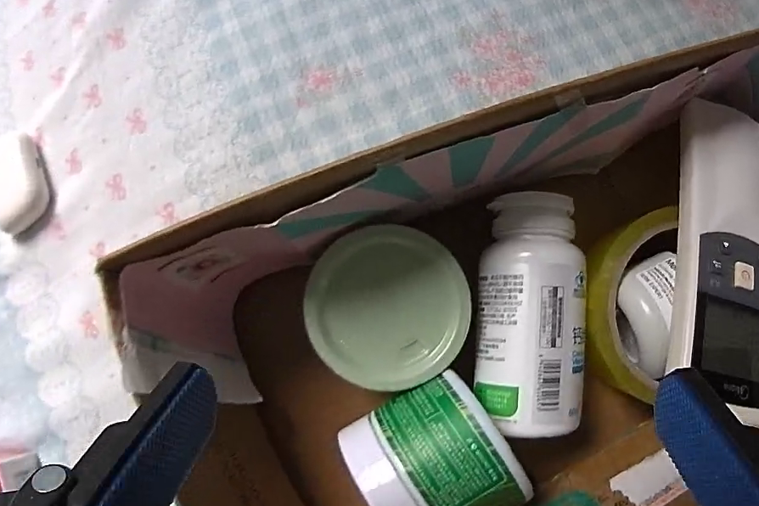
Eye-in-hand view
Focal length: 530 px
Input: if the fingers only open to 6 centimetres, is the white pill bottle too wide for them?
Output: No.
Input: Horizontal direction for moving the yellow tape roll to the remote? (left/right)
Output: Right.
Input: To reach the green-labelled tub seen at (438, 475) in this image, which way should the yellow tape roll go vertically?
Output: Down.
